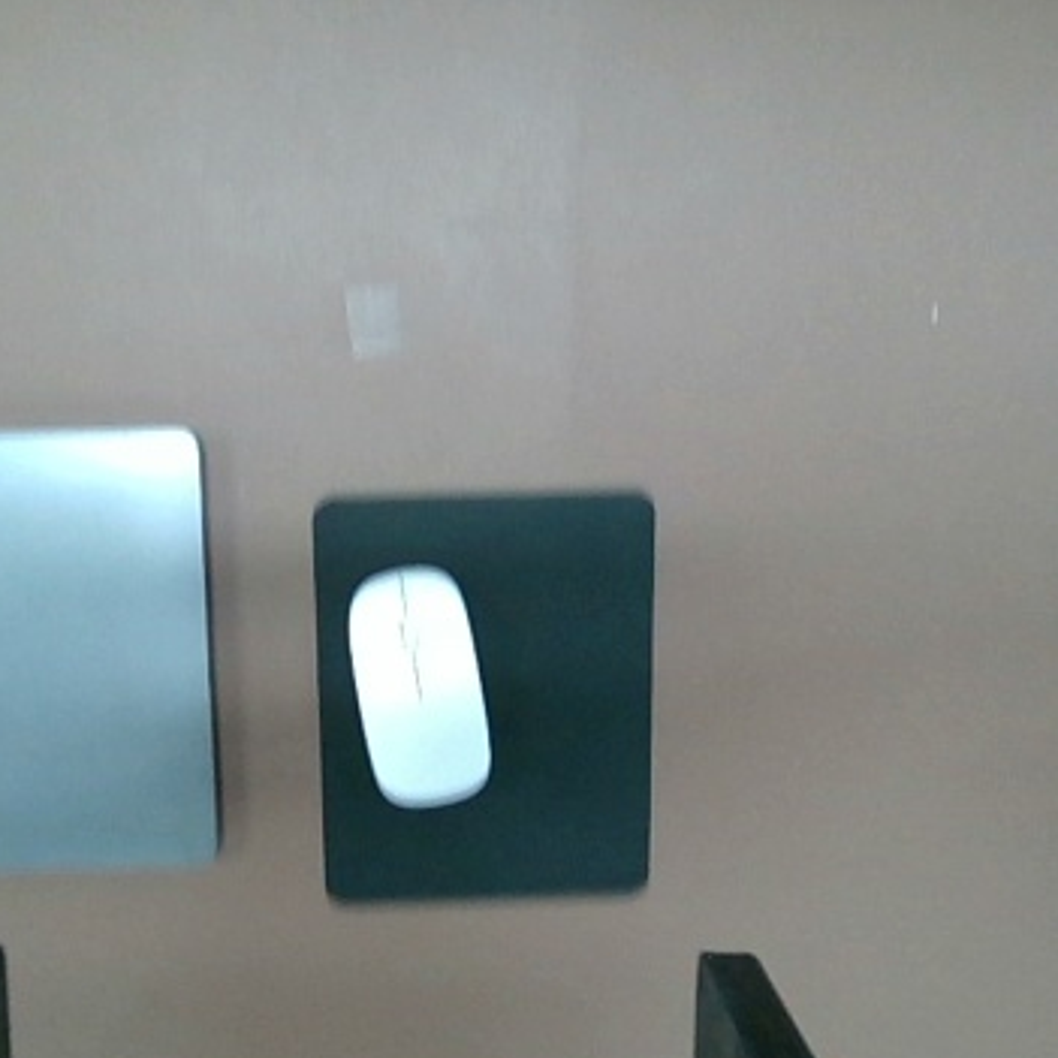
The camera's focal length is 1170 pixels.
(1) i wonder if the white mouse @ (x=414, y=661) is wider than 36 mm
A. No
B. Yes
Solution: B.
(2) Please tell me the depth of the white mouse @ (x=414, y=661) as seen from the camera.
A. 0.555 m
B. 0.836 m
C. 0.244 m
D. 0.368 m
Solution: A.
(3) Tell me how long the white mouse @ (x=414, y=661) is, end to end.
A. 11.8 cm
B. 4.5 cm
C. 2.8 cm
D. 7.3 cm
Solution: A.
